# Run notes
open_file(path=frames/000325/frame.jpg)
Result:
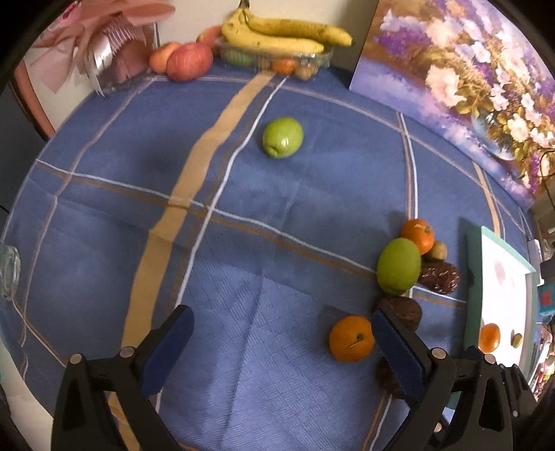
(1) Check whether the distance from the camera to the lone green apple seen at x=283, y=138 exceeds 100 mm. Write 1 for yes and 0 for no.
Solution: 1
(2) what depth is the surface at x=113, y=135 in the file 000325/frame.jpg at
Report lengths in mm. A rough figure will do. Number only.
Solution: 192
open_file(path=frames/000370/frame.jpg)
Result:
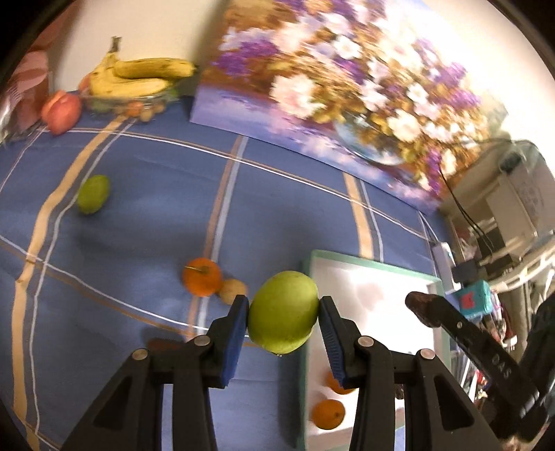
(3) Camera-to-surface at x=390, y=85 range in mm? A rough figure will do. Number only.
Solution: 240
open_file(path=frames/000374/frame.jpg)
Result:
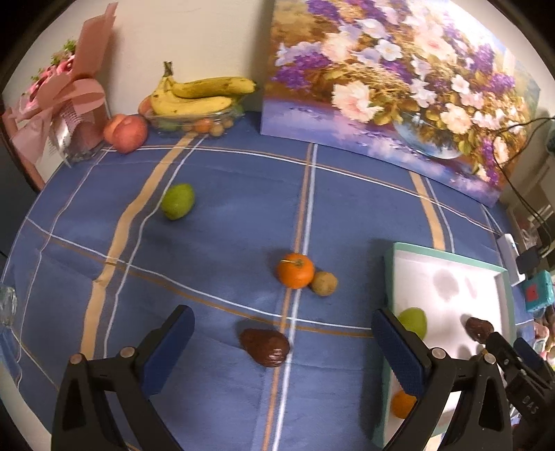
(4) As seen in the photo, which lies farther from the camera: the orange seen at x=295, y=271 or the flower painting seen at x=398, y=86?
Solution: flower painting
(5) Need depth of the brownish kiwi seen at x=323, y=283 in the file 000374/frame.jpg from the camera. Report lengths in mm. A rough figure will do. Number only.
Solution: 201
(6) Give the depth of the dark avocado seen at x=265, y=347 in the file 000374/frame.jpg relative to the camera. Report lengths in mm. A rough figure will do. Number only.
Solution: 163
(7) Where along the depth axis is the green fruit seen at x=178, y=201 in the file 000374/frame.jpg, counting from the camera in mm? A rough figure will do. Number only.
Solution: 227
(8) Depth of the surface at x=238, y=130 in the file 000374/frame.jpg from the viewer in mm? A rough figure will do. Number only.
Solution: 350
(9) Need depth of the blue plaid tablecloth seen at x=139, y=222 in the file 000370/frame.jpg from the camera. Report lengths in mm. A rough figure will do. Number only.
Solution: 192
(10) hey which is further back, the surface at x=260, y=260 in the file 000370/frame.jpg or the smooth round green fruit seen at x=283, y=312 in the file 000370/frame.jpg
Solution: surface at x=260, y=260 in the file 000370/frame.jpg
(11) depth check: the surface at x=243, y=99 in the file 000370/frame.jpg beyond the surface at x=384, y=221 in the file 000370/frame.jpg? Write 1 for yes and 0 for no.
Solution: 0
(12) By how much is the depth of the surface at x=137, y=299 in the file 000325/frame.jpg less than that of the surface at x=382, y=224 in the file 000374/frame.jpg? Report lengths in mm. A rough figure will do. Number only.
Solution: 122
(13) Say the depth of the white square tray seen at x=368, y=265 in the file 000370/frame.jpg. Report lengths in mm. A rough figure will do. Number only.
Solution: 264
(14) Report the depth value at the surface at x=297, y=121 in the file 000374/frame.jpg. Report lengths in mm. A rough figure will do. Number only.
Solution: 319
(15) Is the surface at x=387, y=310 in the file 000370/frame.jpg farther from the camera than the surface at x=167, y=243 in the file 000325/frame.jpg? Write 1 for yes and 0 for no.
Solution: 1
